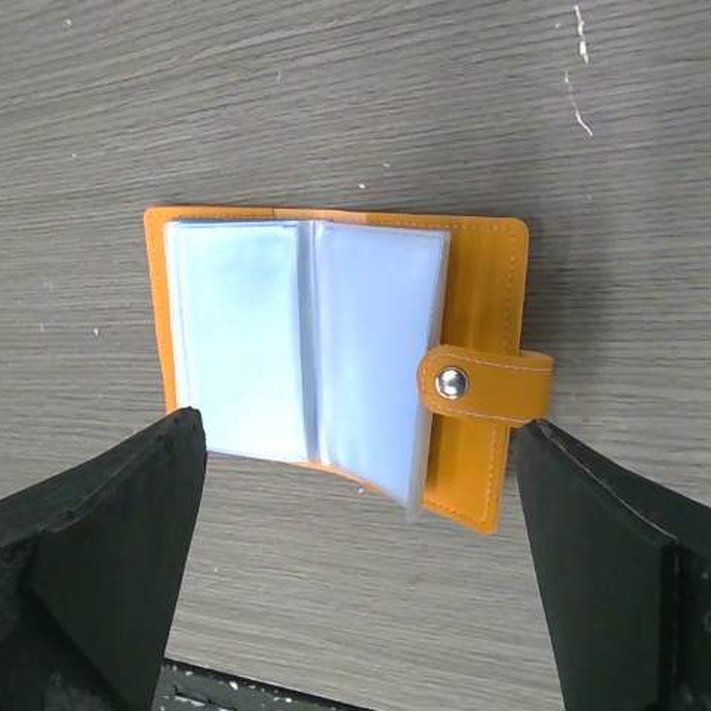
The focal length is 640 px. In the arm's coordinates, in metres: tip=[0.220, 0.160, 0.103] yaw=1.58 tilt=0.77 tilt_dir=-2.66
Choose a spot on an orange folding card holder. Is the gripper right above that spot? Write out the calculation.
Orange folding card holder: at (505, 396)
Spot straight below the gripper: (428, 383)
Error right in the image ≈ 0.022 m
Error up in the image ≈ -0.002 m
Image right, in the arm's axes = (cos(yaw), sin(yaw)) = (cos(1.58), sin(1.58)) = (-0.009, 1.000)
Image up, in the arm's axes = (-sin(yaw), cos(yaw)) = (-1.000, -0.009)
Move = error right · image right + error up · image up = 0.022 · (-0.009, 1.000) + (-0.002) · (-1.000, -0.009) = (0.002, 0.022) m
Goal = tip + move = (0.220, 0.160) + (0.002, 0.022) = (0.222, 0.182) m
Length of the move = √(0.002² + 0.022²) = 0.022 m
Lined up (within 0.02 m)? 0.022 ≥ 0.02, so no
